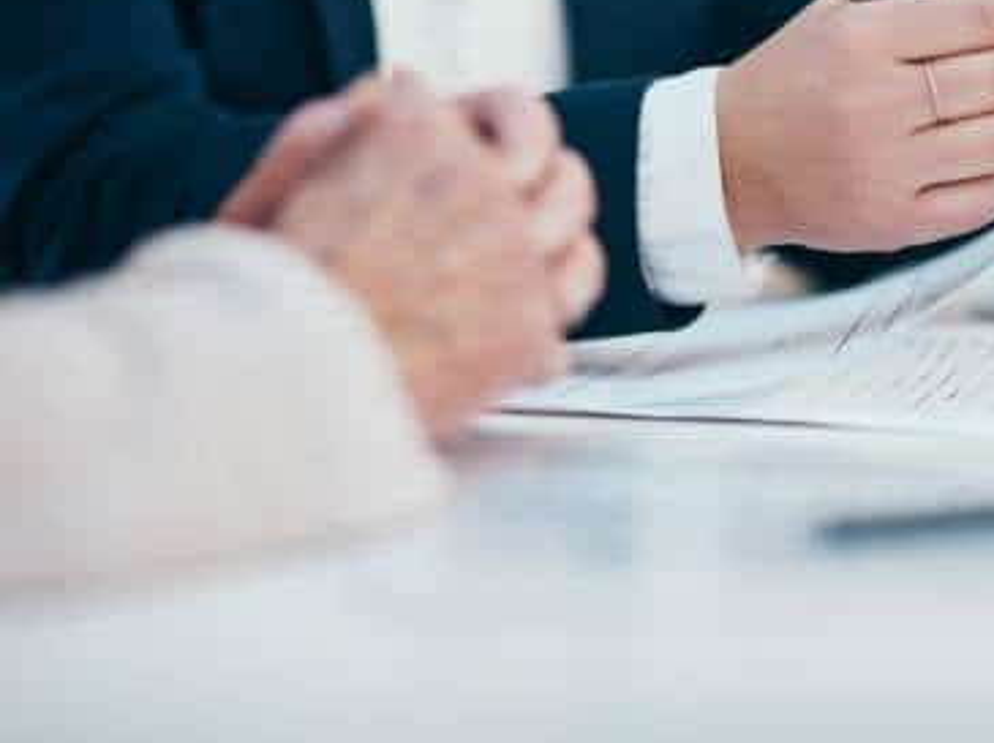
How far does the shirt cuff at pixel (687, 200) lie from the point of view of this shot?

Maybe 93.2 centimetres.

